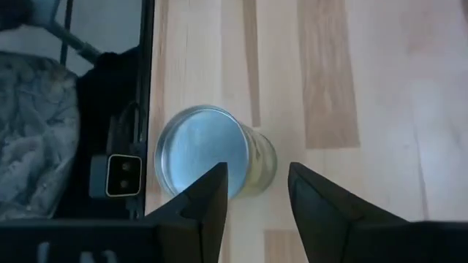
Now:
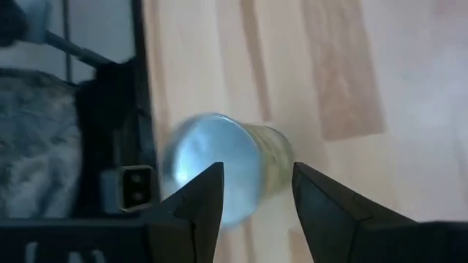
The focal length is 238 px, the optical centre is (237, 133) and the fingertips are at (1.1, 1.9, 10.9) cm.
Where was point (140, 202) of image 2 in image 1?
[126, 190]
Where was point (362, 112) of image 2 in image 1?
[341, 127]
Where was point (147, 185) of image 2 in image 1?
[136, 175]
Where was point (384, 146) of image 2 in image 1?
[357, 159]
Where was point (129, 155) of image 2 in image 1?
[122, 143]
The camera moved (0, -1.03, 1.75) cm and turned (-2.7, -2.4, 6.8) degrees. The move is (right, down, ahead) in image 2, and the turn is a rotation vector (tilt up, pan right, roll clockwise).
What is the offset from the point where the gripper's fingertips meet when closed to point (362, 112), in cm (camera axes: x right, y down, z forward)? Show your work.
Match in image 1: (341, 127)
Lens distortion: small
With the camera's turn undone = (341, 127) rotated by (2.7, 2.4, -6.8) degrees = (351, 102)
Shift in x = 351 - 362 = -11 px
Pixels from centre = 351 - 237 = 114 px
Depth = (focal length * move right - pixels from centre * move ahead) / shift = (238 * 0 - 114 * 1.75) / (-11) = (0 - 199.5) / (-11) = -199.5 / (-11) = 18.1 cm
Right of the camera = (x - centre x) * depth / focal length = (362 - 237) * 18.1 / 238 = 9.5 cm
Down from the camera = (y - centre y) * depth / focal length = (112 - 133) * 18.1 / 238 = -1.6 cm
Offset = (right, down, depth) - fingertips = (9.5, -1.6, 18.1) - (1.1, 1.9, 10.9) = (8.4, -3.5, 7.2) cm
Between the fingers? no
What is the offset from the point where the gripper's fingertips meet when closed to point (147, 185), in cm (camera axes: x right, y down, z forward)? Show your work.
Match in image 1: (136, 175)
Lens distortion: small, but there's too little parallax to triangulate reliably
Estimated depth ≈ 26.0 cm
Right of the camera = (x - centre x) * depth / focal length = (147 - 237) * 26.0 / 238 = -9.8 cm
Down from the camera = (y - centre y) * depth / focal length = (185 - 133) * 26.0 / 238 = 5.7 cm
Offset = (right, down, depth) - fingertips = (-9.8, 5.7, 26.0) - (1.1, 1.9, 10.9) = (-10.9, 3.8, 15.1) cm
Between the fingers? no
